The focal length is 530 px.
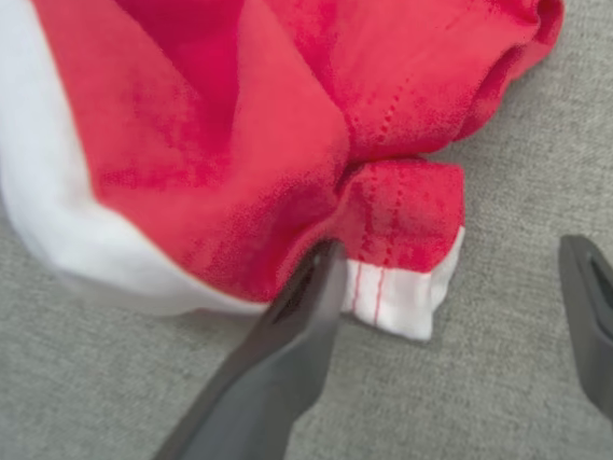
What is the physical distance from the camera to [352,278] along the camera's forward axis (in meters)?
0.113

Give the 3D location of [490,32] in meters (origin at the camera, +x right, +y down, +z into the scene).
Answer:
(0.040, -0.043, 0.110)

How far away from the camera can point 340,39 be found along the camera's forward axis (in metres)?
0.130

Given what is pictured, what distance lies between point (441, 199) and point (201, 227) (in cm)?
4.7

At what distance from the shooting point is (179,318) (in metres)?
0.128

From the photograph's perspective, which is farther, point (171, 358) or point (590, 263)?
point (171, 358)

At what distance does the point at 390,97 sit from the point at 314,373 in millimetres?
56

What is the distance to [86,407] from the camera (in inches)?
5.15

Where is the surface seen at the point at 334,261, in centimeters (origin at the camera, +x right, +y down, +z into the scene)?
(0.5, 0.6, 10.1)

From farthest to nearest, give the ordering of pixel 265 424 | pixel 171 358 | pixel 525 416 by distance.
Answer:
pixel 171 358 > pixel 525 416 > pixel 265 424

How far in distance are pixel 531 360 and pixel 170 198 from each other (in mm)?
73

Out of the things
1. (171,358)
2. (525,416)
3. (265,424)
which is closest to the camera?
(265,424)

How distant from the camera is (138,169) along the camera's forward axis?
0.310 ft

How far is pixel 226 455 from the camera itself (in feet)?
0.225

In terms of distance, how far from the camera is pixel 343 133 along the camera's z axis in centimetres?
10.2

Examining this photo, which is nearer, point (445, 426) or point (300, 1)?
point (445, 426)

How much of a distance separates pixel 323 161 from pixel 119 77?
4.0 centimetres

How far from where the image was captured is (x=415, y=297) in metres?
0.109

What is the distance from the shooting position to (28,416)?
0.445 feet

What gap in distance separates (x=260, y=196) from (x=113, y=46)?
0.043 meters

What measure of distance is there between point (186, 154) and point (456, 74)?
2.12 inches

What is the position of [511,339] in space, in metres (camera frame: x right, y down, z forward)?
(0.041, 0.023, 0.103)

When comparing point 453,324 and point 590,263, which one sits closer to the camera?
point 590,263
